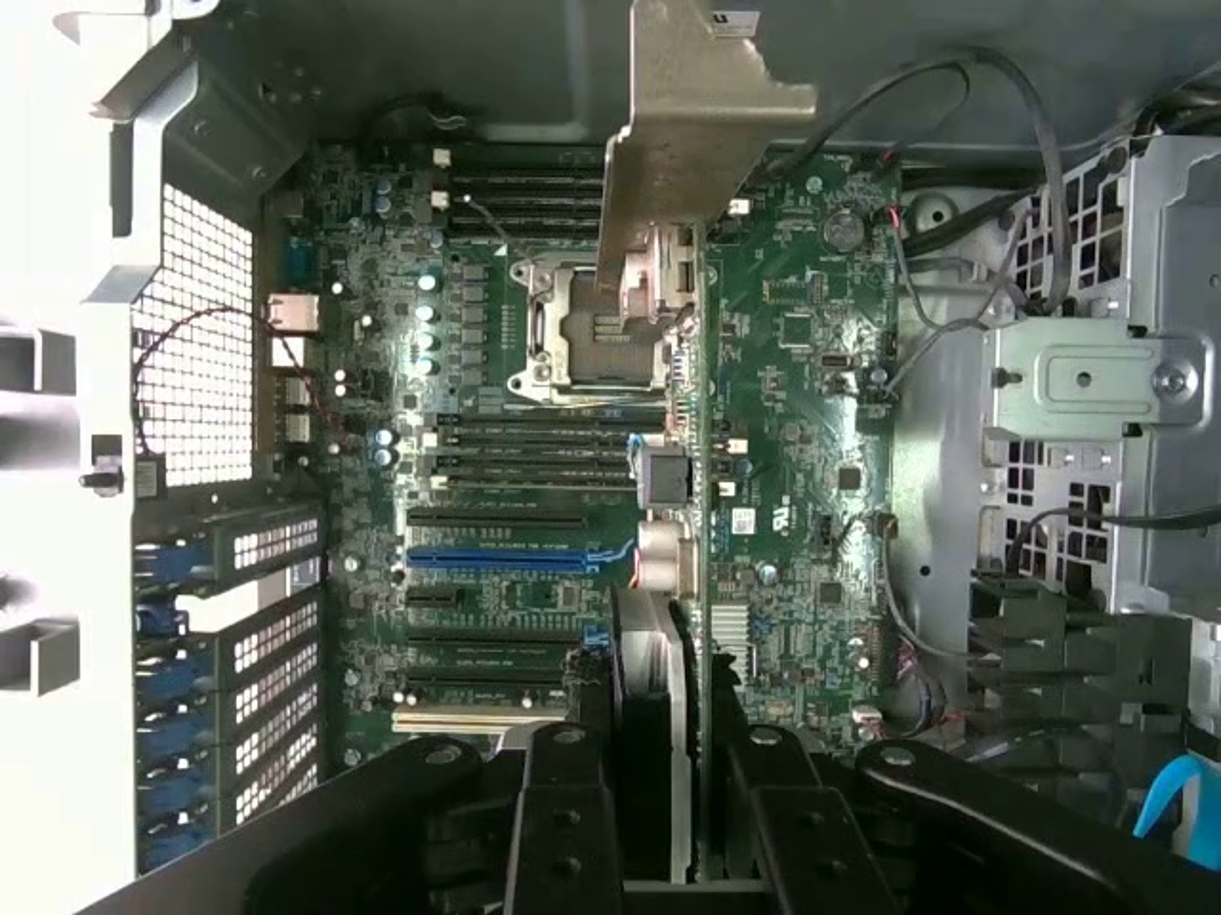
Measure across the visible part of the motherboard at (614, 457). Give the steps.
Actual span ~ 29.3 cm
Edge pixels: (308, 457), (888, 457)
Span in the image = 888 - 308 = 580 px
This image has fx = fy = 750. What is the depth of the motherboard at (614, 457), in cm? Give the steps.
Distance from the camera = focal length * actual span / span in the image = 750 * 29.3 / 580 = 37.9 cm
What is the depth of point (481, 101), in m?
0.339
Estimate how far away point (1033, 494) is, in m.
0.366
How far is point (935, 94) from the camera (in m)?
0.313
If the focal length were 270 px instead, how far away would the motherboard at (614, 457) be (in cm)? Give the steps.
Distance from the camera = focal length * actual span / span in the image = 270 * 29.3 / 580 = 13.6 cm
